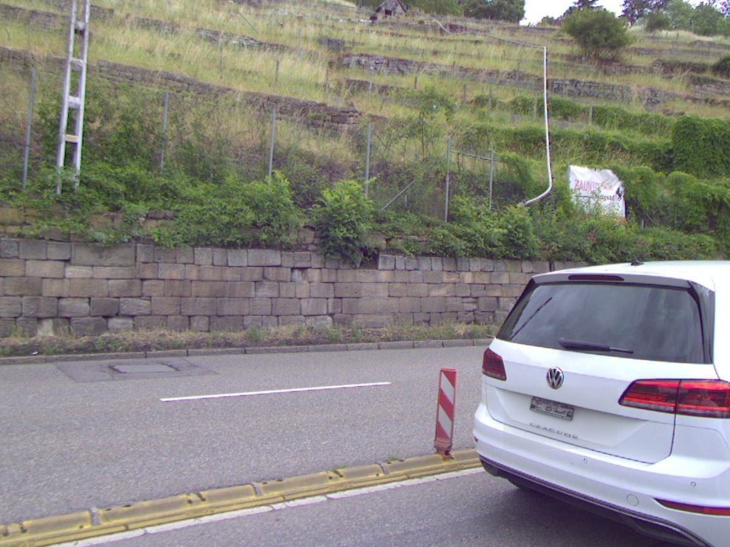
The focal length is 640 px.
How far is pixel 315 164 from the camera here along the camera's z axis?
48.4ft

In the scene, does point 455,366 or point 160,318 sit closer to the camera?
point 455,366

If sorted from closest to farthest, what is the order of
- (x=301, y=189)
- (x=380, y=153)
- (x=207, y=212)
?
(x=207, y=212) < (x=301, y=189) < (x=380, y=153)

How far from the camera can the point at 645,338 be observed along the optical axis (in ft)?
9.37

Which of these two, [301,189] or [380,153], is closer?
[301,189]

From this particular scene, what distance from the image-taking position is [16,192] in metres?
10.0

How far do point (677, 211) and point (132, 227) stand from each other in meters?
16.5

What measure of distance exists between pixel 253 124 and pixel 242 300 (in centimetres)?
378

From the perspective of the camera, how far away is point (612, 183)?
18.6 metres

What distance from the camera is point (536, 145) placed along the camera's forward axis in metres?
22.6

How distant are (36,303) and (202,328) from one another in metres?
2.67

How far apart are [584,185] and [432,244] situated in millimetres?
5965

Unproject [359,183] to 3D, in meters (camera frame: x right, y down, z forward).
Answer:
(-0.15, -1.95, 14.46)

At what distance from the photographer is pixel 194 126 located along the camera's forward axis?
1246 cm

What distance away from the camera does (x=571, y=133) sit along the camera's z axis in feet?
75.1

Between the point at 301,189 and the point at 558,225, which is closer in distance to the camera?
the point at 301,189

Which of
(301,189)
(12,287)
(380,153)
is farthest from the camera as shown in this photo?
(380,153)

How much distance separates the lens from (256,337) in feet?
36.1

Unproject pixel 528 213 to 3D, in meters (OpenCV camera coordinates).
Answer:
(4.03, -1.43, 16.24)

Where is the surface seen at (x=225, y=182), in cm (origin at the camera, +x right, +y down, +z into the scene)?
(-266, -166, 1200)

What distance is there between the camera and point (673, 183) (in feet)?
63.9

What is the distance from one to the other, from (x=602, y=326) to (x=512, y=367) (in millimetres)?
410

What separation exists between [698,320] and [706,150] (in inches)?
905
